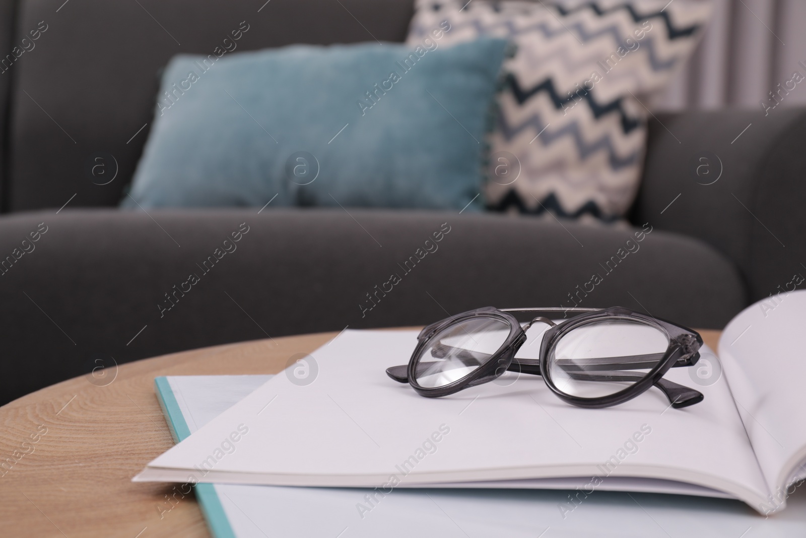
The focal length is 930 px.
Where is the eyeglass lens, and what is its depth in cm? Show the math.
Position in the image: (605, 356)
Edge pixels: (549, 372), (667, 339)
Size in the image = √((667 − 549)² + (372 − 339)²) = 123 px
Real size ≈ 5.4 cm
Depth = focal length × real size ÷ size in the image = 930 × 5.4 ÷ 123 = 40.8 cm
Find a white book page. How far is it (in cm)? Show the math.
Position in the image: (454, 431)
Edge pixels: (154, 461), (749, 446)
Size in the image = √((749 − 154)² + (461 − 446)²) = 595 px
Real size ≈ 23.2 cm
Depth = focal length × real size ÷ size in the image = 930 × 23.2 ÷ 595 = 36.3 cm
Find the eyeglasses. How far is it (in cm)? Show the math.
Position in the image: (562, 360)
Edge pixels: (391, 367), (698, 357)
Size in the image = √((698 − 391)² + (367 − 357)²) = 307 px
Real size ≈ 13.9 cm
Depth = focal length × real size ÷ size in the image = 930 × 13.9 ÷ 307 = 42.1 cm
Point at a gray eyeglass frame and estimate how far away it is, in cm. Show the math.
Position in the image: (555, 331)
Edge pixels: (391, 367), (698, 360)
Size in the image = √((698 − 391)² + (367 − 360)²) = 307 px
Real size ≈ 13.8 cm
Depth = focal length × real size ÷ size in the image = 930 × 13.8 ÷ 307 = 41.8 cm
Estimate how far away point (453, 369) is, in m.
0.429
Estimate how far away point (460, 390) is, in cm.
41.8
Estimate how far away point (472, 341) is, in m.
0.445
